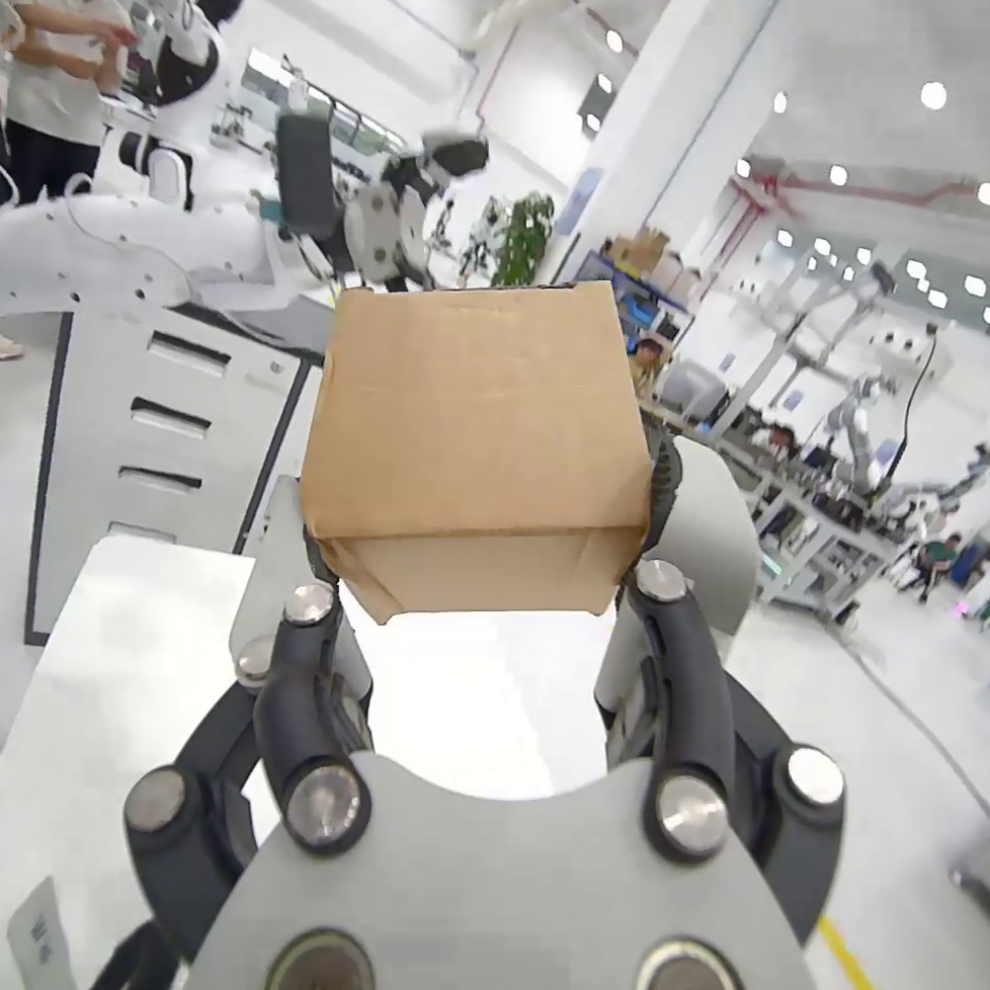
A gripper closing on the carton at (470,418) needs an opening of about 7.3 centimeters.
